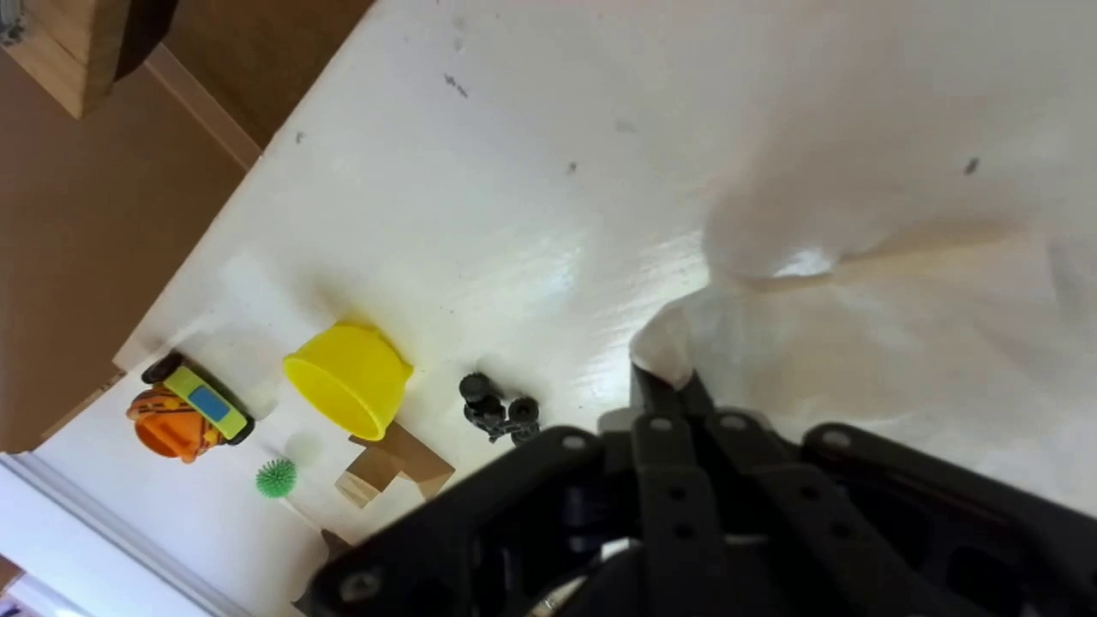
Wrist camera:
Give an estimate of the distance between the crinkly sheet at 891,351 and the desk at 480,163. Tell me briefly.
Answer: roughly 12.4 cm
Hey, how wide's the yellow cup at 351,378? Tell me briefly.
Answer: roughly 5.3 cm
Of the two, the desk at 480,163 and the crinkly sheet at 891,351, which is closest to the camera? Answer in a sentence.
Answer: That's the crinkly sheet.
